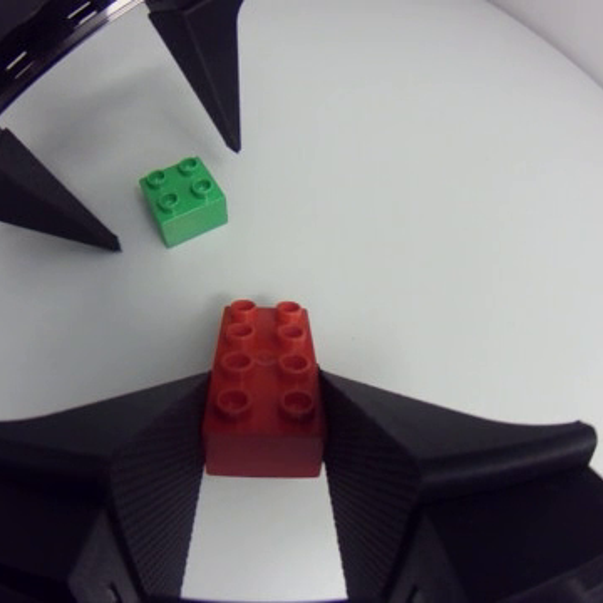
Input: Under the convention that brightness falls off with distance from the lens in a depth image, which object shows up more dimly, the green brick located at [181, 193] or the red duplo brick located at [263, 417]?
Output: the green brick
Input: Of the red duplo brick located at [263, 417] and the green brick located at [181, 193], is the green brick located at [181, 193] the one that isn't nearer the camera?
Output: yes
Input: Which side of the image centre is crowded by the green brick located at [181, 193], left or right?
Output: left
